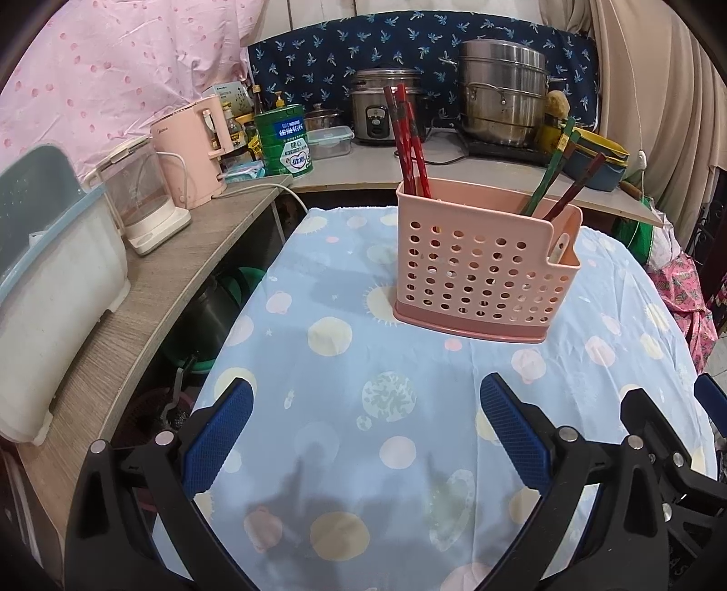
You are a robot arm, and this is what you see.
Query: Give the 3D distance separating the pale utensil handle at (x=560, y=248) and the blue patterned tablecloth at (x=364, y=409). Use a full sentence.
Result: The pale utensil handle at (x=560, y=248) and the blue patterned tablecloth at (x=364, y=409) sit about 25.9 centimetres from each other.
Query: Give an estimate of the distance between the pink perforated utensil holder at (x=482, y=277) and the wooden shelf at (x=182, y=273). Use a full sentence.
Result: The direct distance between the pink perforated utensil holder at (x=482, y=277) and the wooden shelf at (x=182, y=273) works out to 39.2 centimetres.
Query: i need the depth for the blue patterned tablecloth at (x=364, y=409)
Use a full sentence.
Result: The blue patterned tablecloth at (x=364, y=409) lies at roughly 23.7 centimetres from the camera.
Query: Estimate depth: the pale utensil handle at (x=560, y=248). Use a full sentence.
Result: The camera sees the pale utensil handle at (x=560, y=248) at a depth of 24.2 centimetres.
